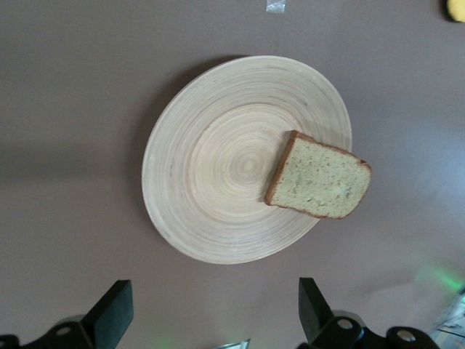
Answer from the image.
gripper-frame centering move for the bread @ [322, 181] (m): right by 0.139, up by 0.034
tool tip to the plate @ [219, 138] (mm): 235
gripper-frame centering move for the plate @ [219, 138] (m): left by 0.011, up by 0.095
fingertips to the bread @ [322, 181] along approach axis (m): 0.256
